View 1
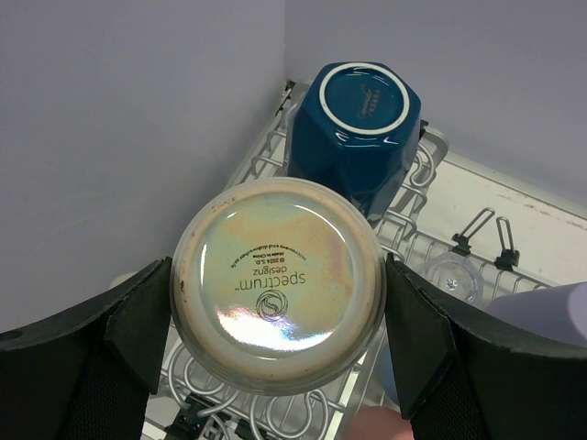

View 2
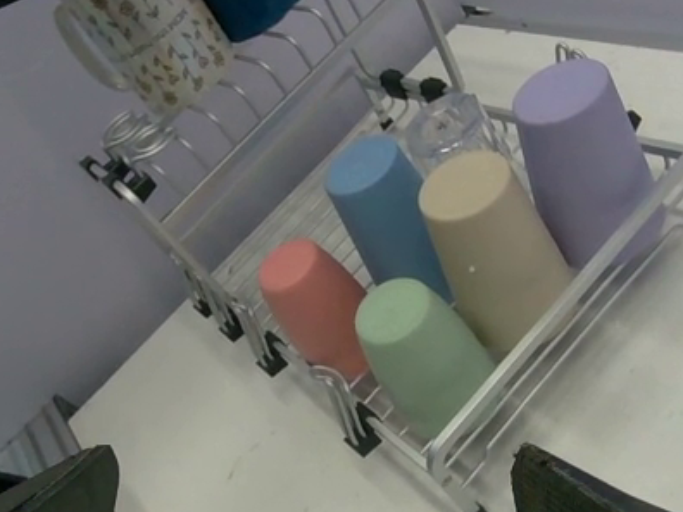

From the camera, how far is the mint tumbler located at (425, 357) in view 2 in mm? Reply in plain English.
418 mm.
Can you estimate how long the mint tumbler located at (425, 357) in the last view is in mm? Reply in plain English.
Looks like 94 mm.
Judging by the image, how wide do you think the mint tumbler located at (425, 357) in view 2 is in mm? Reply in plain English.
roughly 66 mm
